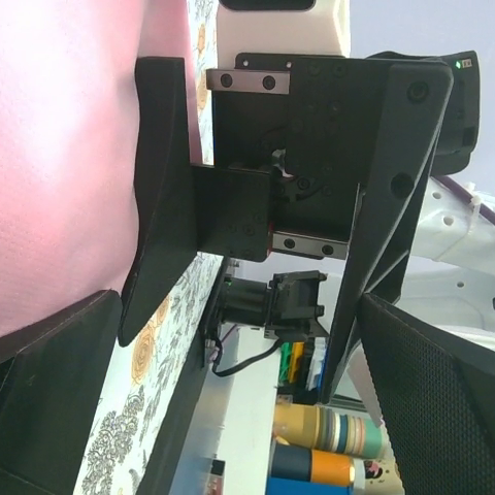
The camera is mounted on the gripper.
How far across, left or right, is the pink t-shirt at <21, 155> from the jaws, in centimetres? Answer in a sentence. Seen from the wrist camera, the pink t-shirt at <21, 155> is offset from the fingertips by 5.0 centimetres to the left.
